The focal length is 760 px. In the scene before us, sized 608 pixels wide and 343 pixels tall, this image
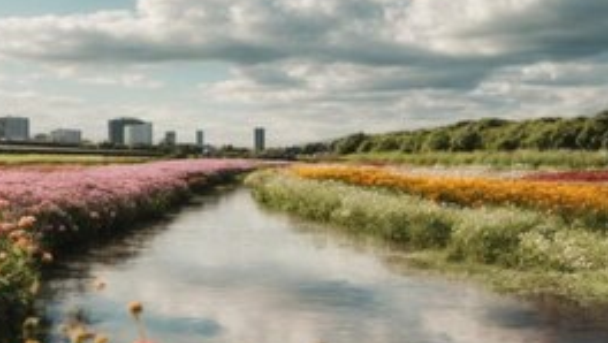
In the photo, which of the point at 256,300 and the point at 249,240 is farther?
the point at 249,240

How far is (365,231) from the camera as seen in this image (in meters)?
20.0

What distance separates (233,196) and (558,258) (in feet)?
80.7

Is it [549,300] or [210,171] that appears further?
[210,171]

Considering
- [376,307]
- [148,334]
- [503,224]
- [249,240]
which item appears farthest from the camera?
[249,240]

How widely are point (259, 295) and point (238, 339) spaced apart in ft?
9.06

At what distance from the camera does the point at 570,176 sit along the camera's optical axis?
28196 mm

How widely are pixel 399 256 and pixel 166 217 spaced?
35.1 feet

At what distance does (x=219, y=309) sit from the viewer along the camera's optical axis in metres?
10.5

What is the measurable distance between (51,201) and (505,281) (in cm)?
849

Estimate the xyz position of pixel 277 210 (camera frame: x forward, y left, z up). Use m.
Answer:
(28.01, 1.03, -1.44)

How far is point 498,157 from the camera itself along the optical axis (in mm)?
51411

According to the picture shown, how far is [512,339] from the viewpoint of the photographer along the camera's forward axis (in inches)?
360

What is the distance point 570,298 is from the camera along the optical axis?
37.5ft

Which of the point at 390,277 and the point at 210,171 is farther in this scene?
the point at 210,171

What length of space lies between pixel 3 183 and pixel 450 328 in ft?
34.3

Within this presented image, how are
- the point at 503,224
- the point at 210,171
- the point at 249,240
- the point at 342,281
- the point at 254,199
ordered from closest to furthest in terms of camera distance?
the point at 342,281, the point at 503,224, the point at 249,240, the point at 254,199, the point at 210,171

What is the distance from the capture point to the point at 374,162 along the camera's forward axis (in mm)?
69022

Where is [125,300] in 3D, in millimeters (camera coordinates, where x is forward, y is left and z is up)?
(10801, 2591, -1877)

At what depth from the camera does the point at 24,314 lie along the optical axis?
7.50 meters

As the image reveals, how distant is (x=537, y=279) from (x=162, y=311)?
6.03 meters

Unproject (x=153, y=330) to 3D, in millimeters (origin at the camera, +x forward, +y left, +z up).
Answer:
(9144, 1847, -1949)

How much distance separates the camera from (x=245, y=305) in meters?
10.9
